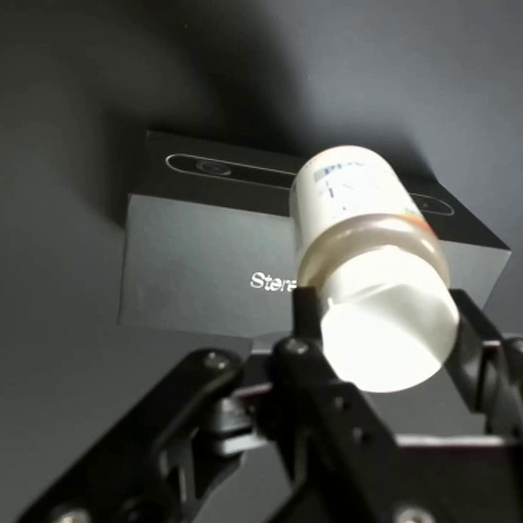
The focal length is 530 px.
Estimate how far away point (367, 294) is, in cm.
14.8
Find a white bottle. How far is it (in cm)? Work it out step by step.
Position in the image: (372, 258)
Endpoints: (316, 288), (439, 242)
Size in pixels = sqrt((439 - 316)^2 + (288 - 242)^2) = 131 px
Physical size ≈ 4.2 cm
Depth = focal length * physical size / size in pixels = 530 * 4.2 / 131 = 17.0 cm
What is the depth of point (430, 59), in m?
0.33
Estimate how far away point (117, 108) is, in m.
0.32
